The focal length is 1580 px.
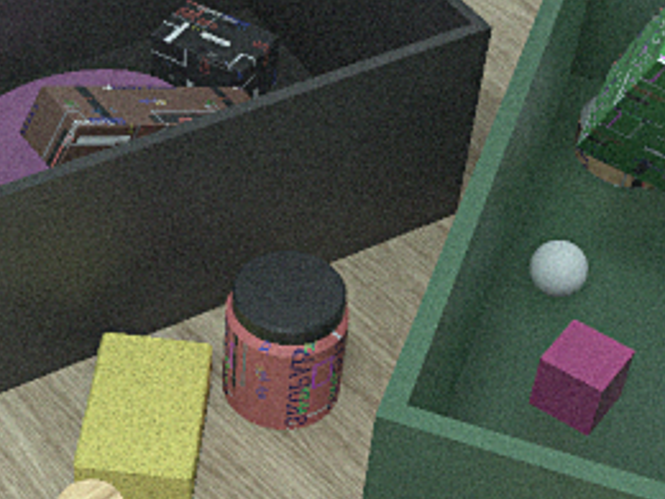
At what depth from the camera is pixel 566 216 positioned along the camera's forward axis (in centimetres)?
119.1

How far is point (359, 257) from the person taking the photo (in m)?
1.15

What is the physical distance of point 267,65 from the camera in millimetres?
1247

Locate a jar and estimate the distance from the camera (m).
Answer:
(285, 339), 0.963 m

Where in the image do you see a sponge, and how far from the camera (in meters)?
(147, 420), 0.969 meters

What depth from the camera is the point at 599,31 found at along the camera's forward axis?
1.28 m

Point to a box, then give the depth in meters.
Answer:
[213, 52], 1.224 meters

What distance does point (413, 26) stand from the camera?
1.14 meters

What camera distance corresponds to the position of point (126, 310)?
1046mm
